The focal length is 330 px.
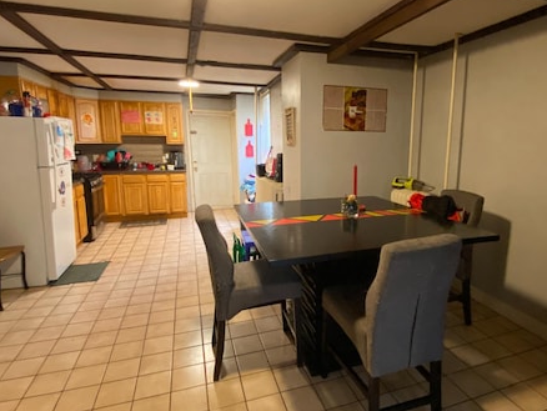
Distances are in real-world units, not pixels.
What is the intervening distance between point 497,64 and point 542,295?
72.0 inches

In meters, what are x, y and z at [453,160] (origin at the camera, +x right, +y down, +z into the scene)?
(1.75, -0.44, 3.04)

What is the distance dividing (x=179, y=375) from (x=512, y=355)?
2.19m

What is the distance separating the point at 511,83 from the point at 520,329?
1.91 m

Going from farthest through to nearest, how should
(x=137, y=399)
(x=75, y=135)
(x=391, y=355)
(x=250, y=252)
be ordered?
(x=75, y=135)
(x=250, y=252)
(x=137, y=399)
(x=391, y=355)

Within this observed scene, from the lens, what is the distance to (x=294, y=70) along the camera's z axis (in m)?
3.43

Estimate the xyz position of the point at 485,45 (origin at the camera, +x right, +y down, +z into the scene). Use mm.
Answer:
(1804, -1360, 2613)

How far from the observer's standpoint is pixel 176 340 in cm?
252

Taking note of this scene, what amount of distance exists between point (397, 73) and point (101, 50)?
122 inches

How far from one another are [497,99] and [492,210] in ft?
3.02

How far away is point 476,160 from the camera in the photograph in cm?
280

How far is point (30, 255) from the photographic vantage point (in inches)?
137

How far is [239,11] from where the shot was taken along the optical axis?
2.37m

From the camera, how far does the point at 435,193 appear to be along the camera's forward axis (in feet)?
10.9

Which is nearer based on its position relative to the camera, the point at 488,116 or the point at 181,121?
the point at 488,116

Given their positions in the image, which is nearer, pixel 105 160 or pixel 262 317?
pixel 262 317

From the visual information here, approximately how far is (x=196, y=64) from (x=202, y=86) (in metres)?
1.63

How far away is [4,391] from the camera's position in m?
2.08

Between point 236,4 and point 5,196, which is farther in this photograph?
point 5,196

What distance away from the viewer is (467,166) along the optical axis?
2.90 metres

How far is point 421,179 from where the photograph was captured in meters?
3.53

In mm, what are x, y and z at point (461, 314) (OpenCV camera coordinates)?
(1575, 898, 2671)

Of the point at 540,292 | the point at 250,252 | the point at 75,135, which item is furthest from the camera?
the point at 75,135
